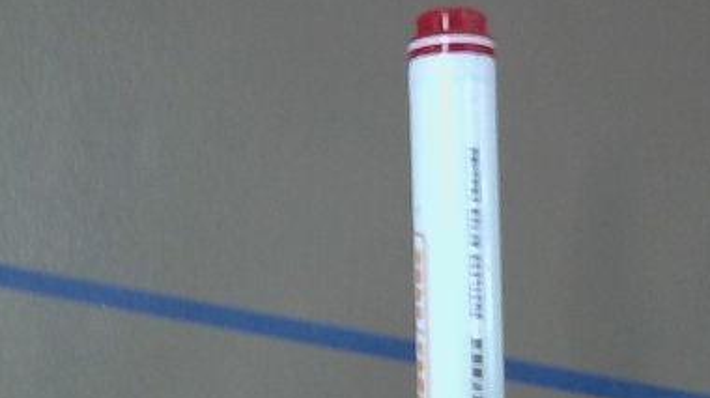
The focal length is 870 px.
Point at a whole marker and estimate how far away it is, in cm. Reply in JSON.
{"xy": [451, 51], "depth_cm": 13.6}
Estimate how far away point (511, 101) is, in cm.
28.2
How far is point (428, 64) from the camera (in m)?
0.137
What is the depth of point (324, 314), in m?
0.330
